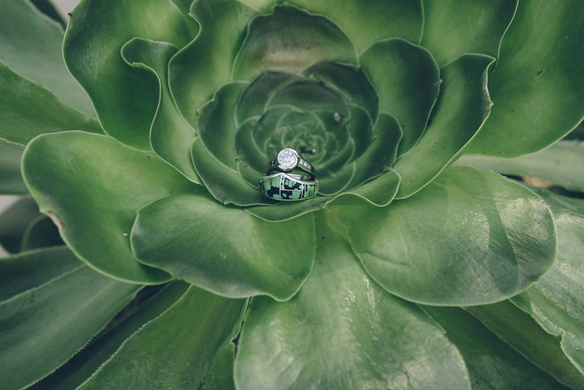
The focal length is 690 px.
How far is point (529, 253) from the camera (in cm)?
22.0
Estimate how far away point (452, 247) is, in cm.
22.9
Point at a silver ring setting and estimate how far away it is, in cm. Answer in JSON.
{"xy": [289, 178], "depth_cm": 25.9}
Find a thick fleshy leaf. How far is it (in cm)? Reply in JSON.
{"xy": [455, 240], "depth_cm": 23.0}
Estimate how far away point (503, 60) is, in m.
0.26
